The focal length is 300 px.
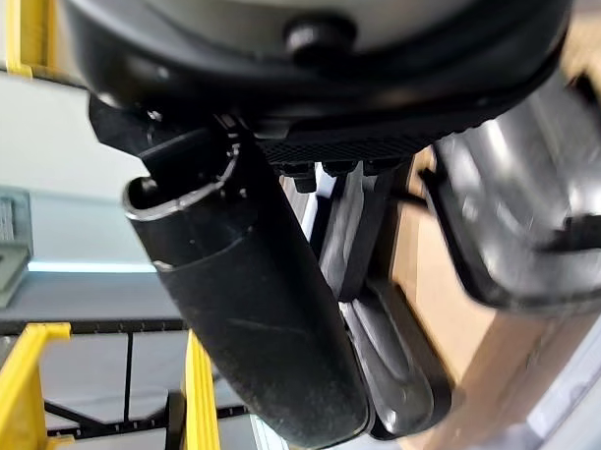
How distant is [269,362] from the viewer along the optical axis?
0.222 ft

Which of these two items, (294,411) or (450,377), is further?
(450,377)

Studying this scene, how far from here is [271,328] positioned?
64 mm

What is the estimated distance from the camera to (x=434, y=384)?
30.9 cm

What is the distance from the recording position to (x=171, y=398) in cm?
76.7

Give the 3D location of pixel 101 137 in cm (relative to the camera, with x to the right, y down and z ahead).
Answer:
(-3.7, -1.6, 5.6)

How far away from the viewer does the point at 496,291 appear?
0.232 meters

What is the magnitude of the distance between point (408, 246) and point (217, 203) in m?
0.355

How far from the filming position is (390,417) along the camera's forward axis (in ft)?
1.050

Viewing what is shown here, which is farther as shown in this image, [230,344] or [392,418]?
[392,418]

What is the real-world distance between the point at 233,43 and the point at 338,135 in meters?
0.027

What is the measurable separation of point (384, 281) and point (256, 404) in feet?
1.133

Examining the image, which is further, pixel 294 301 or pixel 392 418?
pixel 392 418

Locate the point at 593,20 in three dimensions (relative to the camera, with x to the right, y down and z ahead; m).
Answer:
(0.252, -0.176, 0.250)

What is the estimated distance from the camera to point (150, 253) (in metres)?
0.058

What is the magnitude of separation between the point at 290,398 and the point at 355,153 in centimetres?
6.3

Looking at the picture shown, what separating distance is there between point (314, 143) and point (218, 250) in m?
0.032

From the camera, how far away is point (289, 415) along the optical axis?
0.242 ft

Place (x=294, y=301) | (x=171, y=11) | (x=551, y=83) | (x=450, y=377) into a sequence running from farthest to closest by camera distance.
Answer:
1. (x=450, y=377)
2. (x=551, y=83)
3. (x=294, y=301)
4. (x=171, y=11)

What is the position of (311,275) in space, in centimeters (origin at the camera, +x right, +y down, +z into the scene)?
(0.2, 1.2, 6.8)

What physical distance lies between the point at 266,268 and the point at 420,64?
45mm

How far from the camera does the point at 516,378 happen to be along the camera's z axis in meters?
0.332

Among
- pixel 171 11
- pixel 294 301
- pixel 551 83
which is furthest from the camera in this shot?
pixel 551 83
